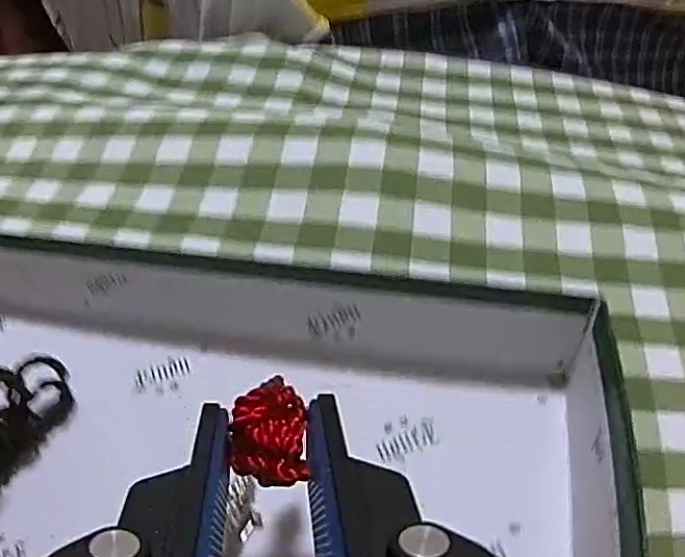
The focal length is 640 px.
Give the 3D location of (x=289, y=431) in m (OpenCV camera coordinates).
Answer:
(-0.009, 0.028, 0.113)

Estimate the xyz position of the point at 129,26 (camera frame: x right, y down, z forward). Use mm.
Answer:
(-242, -294, 670)

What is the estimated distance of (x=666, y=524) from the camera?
0.156 metres

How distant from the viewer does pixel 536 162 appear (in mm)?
268

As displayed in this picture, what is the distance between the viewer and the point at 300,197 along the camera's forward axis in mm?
253

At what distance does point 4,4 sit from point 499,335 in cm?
225.9

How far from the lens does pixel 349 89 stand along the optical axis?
0.366m

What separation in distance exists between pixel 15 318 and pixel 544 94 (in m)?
0.327

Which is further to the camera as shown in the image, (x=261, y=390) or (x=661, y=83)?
(x=661, y=83)

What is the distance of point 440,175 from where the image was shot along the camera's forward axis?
0.256 meters

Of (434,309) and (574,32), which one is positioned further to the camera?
(574,32)

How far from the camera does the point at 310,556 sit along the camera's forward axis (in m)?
0.150

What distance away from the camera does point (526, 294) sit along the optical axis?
0.175 m

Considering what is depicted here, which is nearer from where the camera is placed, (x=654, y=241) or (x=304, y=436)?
(x=304, y=436)

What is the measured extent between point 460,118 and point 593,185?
116mm

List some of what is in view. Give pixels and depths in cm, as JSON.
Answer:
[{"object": "tray", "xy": [586, 386], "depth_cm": 17.0}, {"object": "red knotted ornament", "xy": [271, 438], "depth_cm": 11.2}]

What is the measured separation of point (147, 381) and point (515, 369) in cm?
11.2

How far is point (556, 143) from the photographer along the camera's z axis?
1.108ft
